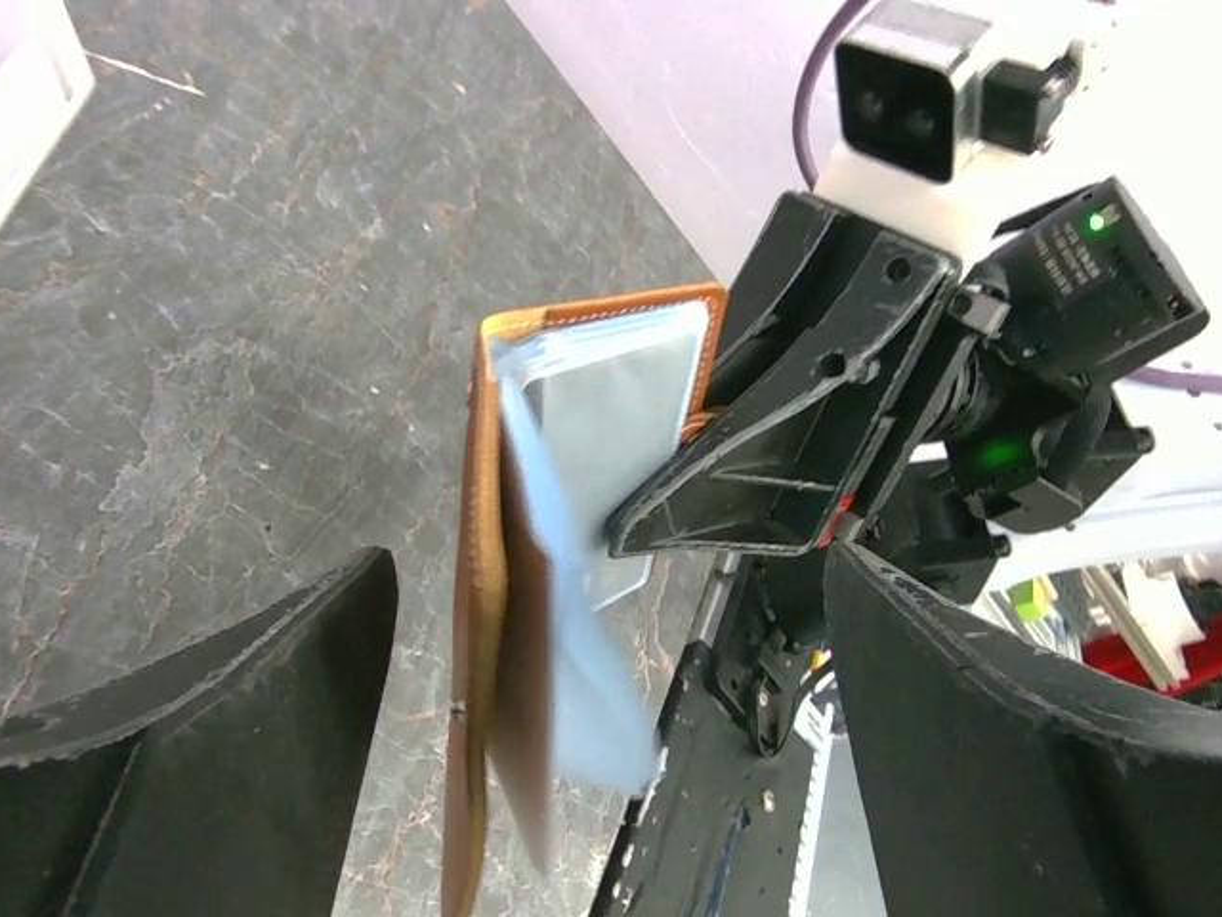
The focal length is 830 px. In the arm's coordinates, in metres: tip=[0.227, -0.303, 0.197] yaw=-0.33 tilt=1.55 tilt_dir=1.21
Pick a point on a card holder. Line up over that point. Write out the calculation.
Card holder: pixel (495, 654)
Where the gripper would land: (204, 787)
Gap right in the image ≈ -0.014 m (measured parallel to the ground, though from here the point appears right of the landing spot)
Gap up in the image ≈ -0.018 m (measured parallel to the ground, though from here the point appears above the landing spot)
Image right, in the arm's axes = (cos(yaw), sin(yaw)) = (cos(-0.33), sin(-0.33)) = (0.946, -0.324)
Image up, in the arm's axes = (-sin(yaw), cos(yaw)) = (0.324, 0.946)
Move = gap right × image right + gap up × image up = -0.014 × (0.946, -0.324) + (-0.018) × (0.324, 0.946) = (-0.019, -0.012) m
Goal = tip + move = (0.227, -0.303) + (-0.019, -0.012) = (0.208, -0.315) m
Distance to move = √((-0.019)² + (-0.012)²) = 0.022 m
Lined up before moving (within 0.02 m)? 0.022 ≥ 0.02, so no
